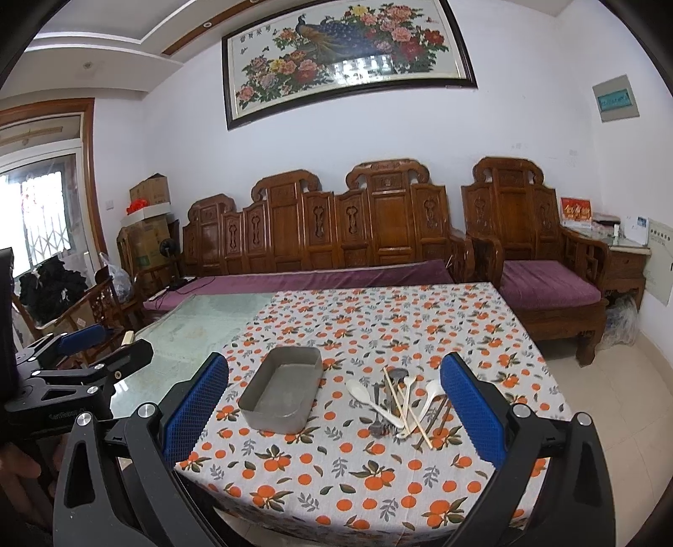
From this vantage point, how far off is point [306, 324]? That's 2.6 feet.
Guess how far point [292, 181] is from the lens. The depth is 5.4 feet.
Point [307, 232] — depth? 5.5 feet from the camera.
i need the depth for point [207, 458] Around 1.1 feet.
